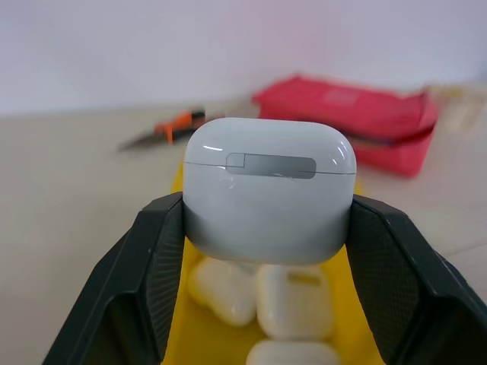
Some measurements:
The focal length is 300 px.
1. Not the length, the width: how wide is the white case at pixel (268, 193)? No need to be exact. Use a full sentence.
A gripper closing on the white case at pixel (268, 193) needs an opening of about 0.05 m.
